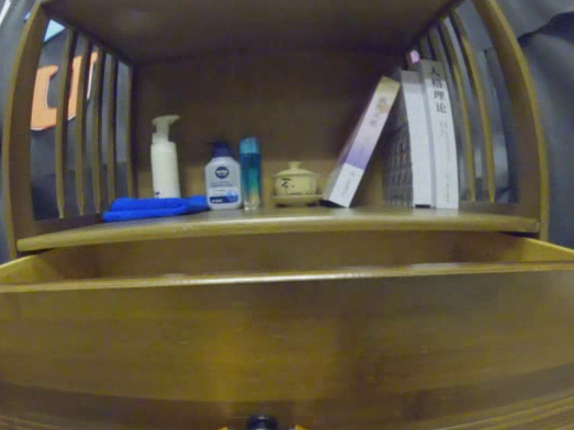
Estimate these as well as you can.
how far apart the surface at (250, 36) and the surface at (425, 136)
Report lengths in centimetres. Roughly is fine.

36 cm

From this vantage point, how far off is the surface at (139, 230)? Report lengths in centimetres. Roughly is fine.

29 cm

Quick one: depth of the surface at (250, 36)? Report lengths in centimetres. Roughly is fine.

56 cm

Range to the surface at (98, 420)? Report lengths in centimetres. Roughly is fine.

12 cm

